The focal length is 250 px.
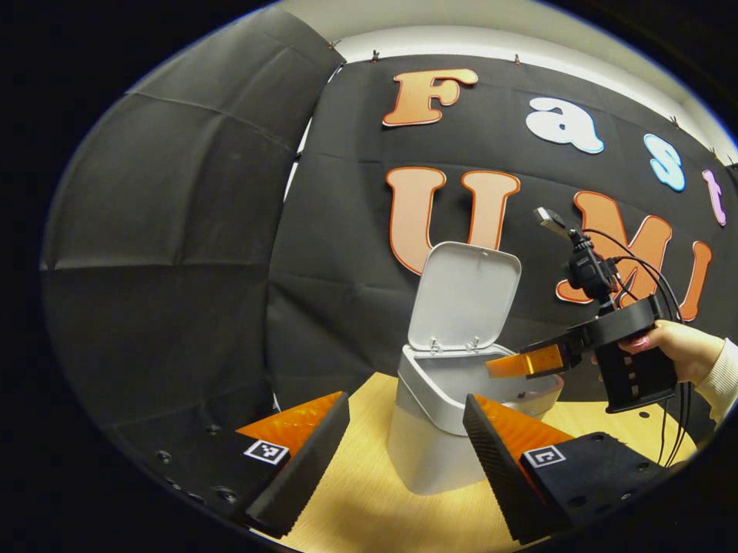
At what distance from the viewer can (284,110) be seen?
528 mm

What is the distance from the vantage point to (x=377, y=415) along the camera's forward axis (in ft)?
1.880

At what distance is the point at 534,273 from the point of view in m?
0.492

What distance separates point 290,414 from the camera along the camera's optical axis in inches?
4.35

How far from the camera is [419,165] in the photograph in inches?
23.33

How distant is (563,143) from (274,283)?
3.067 ft

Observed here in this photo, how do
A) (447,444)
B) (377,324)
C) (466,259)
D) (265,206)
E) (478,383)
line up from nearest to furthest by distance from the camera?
(447,444), (466,259), (478,383), (265,206), (377,324)

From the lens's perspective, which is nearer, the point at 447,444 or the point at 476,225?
the point at 447,444

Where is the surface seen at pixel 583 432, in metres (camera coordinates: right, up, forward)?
(0.546, -0.483, 0.327)

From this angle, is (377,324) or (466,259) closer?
(466,259)

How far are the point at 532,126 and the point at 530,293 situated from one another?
53.2 cm

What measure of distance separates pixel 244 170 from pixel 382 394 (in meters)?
0.799

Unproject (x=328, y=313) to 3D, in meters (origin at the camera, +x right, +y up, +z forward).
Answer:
(-0.119, -0.121, 0.702)

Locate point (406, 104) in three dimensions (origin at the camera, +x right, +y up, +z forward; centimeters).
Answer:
(8.7, 61.6, 58.8)

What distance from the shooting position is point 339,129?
0.633m

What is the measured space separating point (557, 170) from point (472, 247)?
1.333 ft

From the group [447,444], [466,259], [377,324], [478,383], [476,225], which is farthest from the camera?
[377,324]

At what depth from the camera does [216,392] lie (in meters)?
0.473

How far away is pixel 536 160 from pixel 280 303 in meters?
0.841

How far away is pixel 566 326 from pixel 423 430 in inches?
19.32

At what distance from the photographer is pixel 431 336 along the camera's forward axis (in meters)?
0.401

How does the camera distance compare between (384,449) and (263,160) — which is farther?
(263,160)

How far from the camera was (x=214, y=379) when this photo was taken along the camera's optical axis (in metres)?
0.473
